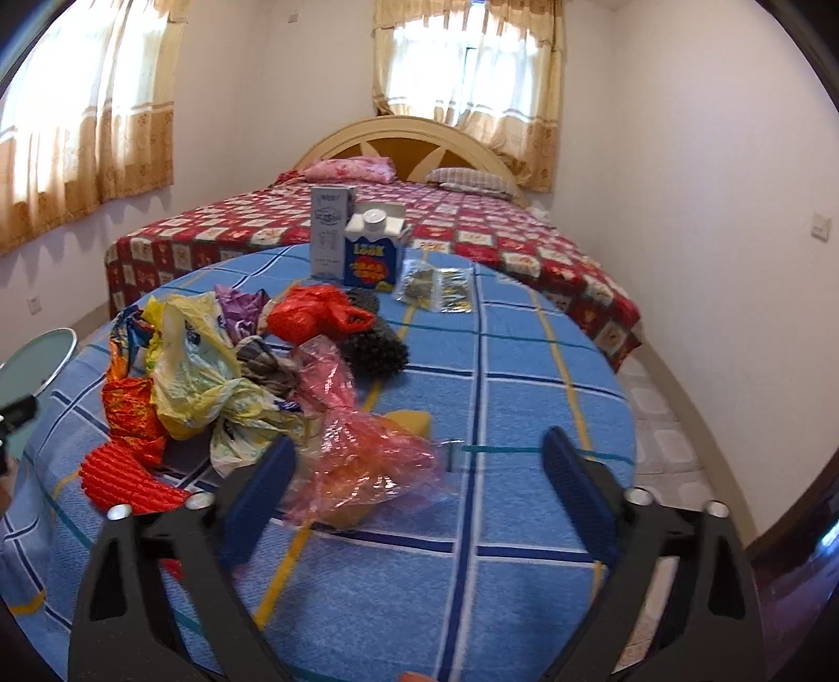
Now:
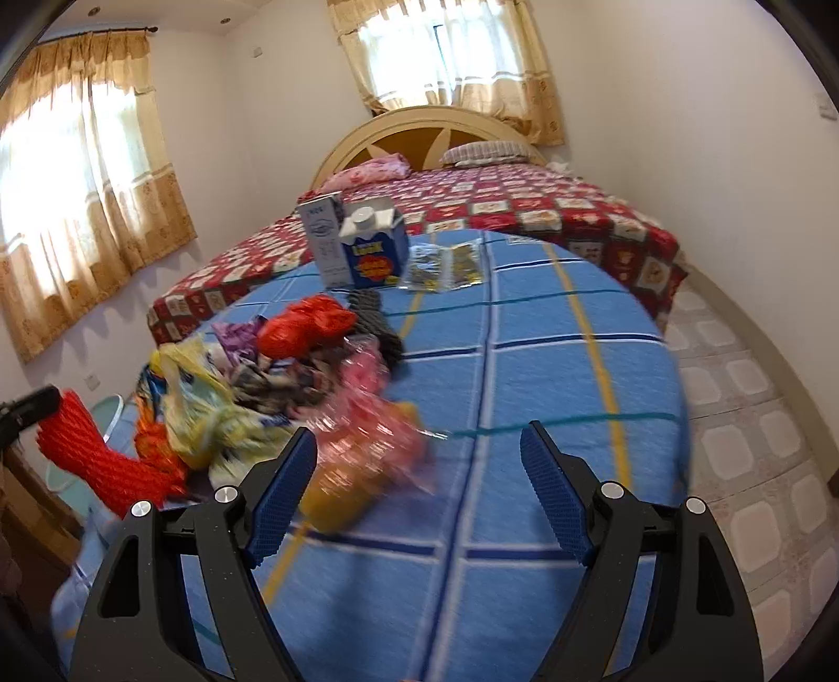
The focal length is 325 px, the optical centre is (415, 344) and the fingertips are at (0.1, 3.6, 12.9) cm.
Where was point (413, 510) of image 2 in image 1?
[427, 511]
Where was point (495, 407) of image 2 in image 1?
[489, 429]
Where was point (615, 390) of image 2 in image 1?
[589, 432]
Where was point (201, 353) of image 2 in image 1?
[210, 314]
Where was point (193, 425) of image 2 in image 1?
[194, 391]
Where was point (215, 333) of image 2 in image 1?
[218, 295]
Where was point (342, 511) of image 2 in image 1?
[357, 507]
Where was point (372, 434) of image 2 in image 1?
[388, 437]
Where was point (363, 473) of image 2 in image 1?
[380, 473]
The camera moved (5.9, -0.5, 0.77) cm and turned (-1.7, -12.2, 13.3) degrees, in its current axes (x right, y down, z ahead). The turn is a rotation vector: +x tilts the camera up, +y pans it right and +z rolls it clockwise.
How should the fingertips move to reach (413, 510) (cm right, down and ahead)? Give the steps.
Same point in image 1: (427, 511)
Lens distortion: small
With the camera's turn undone = (427, 511) rotated by (1.7, 12.2, -13.3) degrees = (535, 490)
Disparity in x = 535 - 413 = 122 px
Pixels from centre = 535 - 415 = 120 px
Depth = (focal length × move right - pixels from centre × move ahead) / disparity = (325 × 5.9 - 120 × 0.77) / 122 = (1917.5 - 92.4) / 122 = 1825.1 / 122 = 15.0 cm
Right of the camera ≈ -0.1 cm
Down from the camera ≈ 8.4 cm
From the fingertips = (right, down, depth) - fingertips = (-0.1, 8.4, 15.0) - (0.1, 3.6, 12.9) = (-0.2, 4.8, 2.1) cm
Would the fingertips close on that exact spot? no
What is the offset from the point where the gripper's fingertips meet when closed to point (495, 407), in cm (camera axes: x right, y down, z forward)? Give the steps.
Same point in image 1: (489, 429)
Lens distortion: small
With the camera's turn undone = (489, 429) rotated by (1.7, 12.2, -13.3) degrees = (584, 396)
Disparity in x = 584 - 495 = 89 px
Pixels from centre = 584 - 415 = 169 px
Depth = (focal length × move right - pixels from centre × move ahead) / disparity = (325 × 5.9 - 169 × 0.77) / 89 = (1917.5 - 130.13) / 89 = 1787.37 / 89 = 20.1 cm
Right of the camera ≈ 5.2 cm
Down from the camera ≈ 4.1 cm
From the fingertips = (right, down, depth) - fingertips = (5.2, 4.1, 20.1) - (0.1, 3.6, 12.9) = (5.1, 0.5, 7.2) cm
Would the fingertips close on that exact spot? no
